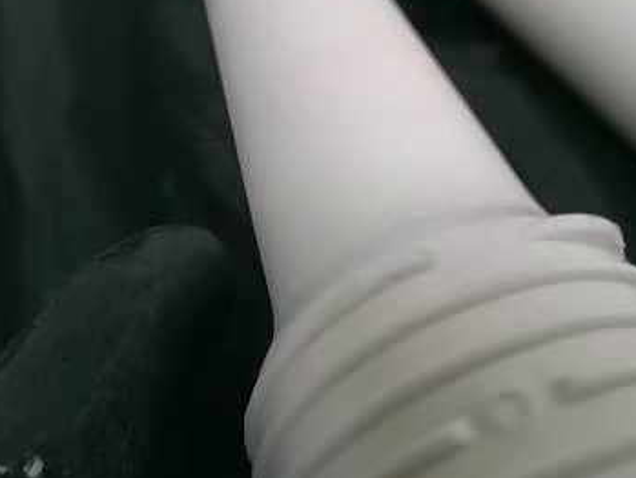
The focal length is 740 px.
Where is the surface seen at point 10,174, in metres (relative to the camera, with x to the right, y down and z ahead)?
(-0.055, -0.012, 0.136)

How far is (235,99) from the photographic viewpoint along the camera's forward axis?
117mm

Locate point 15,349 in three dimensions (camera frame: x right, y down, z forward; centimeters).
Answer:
(-2.6, 0.9, 6.7)

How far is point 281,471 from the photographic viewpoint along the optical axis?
0.064m

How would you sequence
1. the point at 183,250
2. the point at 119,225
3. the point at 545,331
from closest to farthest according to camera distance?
the point at 545,331
the point at 183,250
the point at 119,225

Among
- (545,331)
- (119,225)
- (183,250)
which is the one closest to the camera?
(545,331)

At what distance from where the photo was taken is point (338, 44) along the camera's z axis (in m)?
0.107

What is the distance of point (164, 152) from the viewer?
0.138 metres

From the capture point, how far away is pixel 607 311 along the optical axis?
6.2cm

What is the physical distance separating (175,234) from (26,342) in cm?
2.6

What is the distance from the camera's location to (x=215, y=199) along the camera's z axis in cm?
13.0

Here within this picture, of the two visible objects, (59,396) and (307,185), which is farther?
(307,185)

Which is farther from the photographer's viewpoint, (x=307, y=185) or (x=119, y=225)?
(x=119, y=225)

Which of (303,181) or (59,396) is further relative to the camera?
(303,181)

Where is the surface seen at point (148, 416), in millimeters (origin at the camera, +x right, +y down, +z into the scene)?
(-15, 16, 69)

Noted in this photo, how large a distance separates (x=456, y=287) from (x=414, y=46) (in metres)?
0.055

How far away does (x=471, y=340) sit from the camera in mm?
62

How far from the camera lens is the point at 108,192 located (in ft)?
0.435

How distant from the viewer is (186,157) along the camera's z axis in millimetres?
136

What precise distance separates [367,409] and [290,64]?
62 millimetres

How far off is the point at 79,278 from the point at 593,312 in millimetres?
48

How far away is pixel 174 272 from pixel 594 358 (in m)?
0.043
